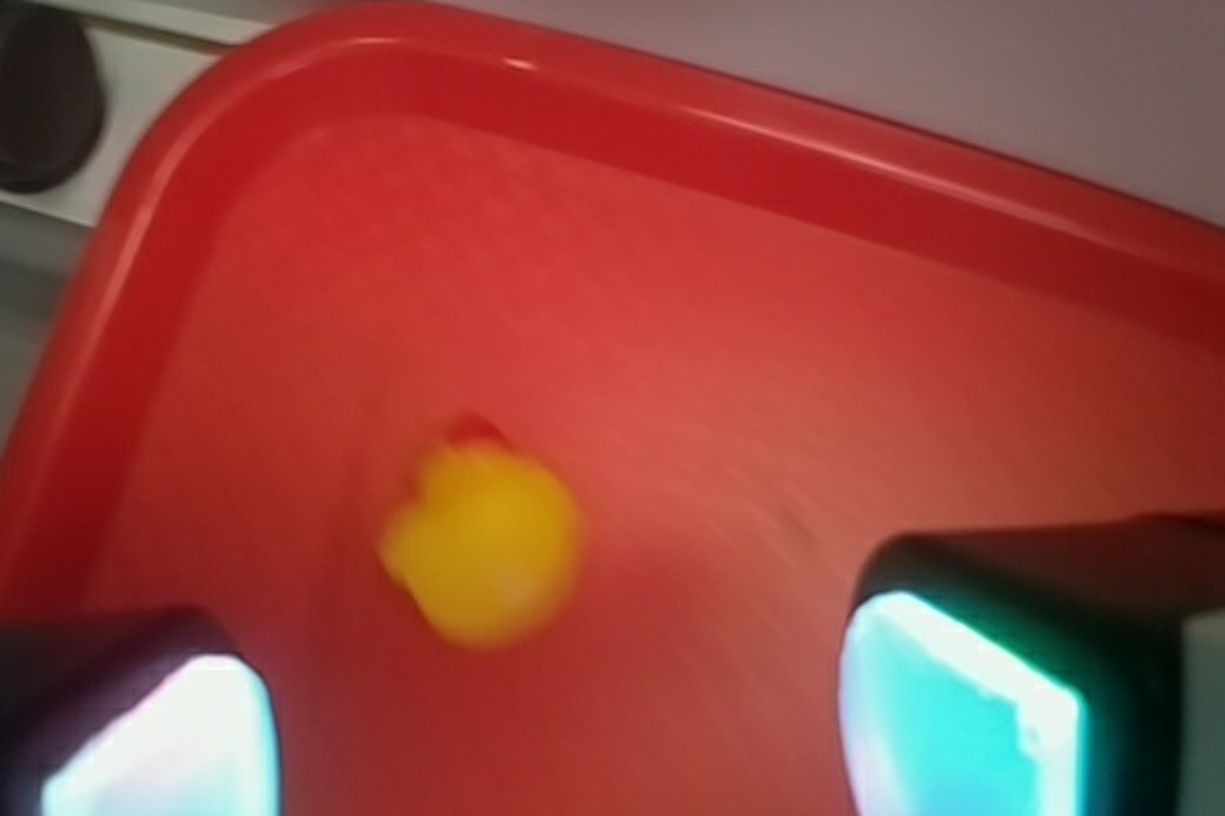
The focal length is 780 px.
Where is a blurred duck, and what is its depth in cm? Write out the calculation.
Position in the image: (478, 539)
Opposite edges: (425, 620), (541, 463)
Size in the image = √((541 − 425)² + (620 − 463)²) = 195 px
Physical size ≈ 3.4 cm
Depth = focal length × physical size ÷ size in the image = 780 × 3.4 ÷ 195 = 13.6 cm
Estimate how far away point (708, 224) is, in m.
0.17
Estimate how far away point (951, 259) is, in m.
0.16
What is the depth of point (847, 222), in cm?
16.5
